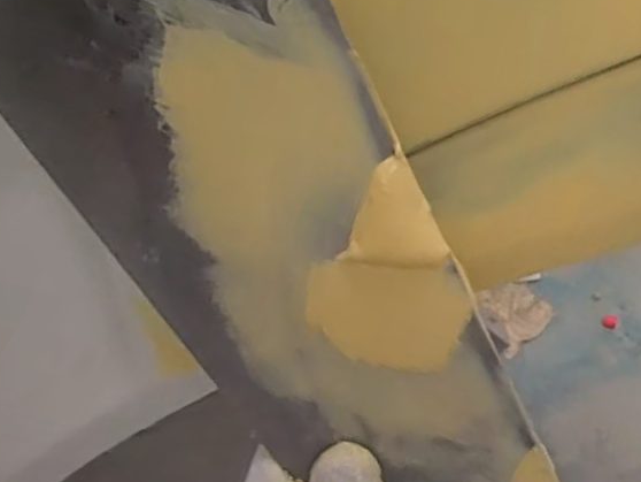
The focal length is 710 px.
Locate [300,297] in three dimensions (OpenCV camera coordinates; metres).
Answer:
(-0.006, 0.019, 0.247)

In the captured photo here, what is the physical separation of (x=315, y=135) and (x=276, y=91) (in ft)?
0.06

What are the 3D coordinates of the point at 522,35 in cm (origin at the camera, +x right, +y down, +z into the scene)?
(7.5, -7.7, 25.6)

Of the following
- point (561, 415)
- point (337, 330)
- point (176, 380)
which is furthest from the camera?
point (561, 415)

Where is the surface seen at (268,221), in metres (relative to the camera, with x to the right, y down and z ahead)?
(-0.017, -0.006, 0.235)

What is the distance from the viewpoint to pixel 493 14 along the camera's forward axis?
0.25 m

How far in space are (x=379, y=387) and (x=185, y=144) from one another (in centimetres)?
11.6

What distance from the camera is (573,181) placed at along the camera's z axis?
0.30m

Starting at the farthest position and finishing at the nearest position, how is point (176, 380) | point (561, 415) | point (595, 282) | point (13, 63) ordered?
point (595, 282) → point (561, 415) → point (176, 380) → point (13, 63)

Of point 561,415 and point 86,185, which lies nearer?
point 86,185

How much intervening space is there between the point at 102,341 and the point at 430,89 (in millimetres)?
194

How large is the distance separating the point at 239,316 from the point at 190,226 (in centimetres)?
3.8

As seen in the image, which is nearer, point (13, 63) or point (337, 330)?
point (13, 63)

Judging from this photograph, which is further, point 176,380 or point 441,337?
point 176,380

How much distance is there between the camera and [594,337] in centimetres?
105.3

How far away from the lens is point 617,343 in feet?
3.42

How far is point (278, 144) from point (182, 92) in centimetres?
3.2

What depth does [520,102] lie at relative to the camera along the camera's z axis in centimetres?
27.2

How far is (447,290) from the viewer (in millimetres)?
255

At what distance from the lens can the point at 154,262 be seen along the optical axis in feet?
0.79

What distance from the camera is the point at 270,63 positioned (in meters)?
0.21

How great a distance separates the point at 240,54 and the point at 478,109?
0.10 m

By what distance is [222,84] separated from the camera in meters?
0.21
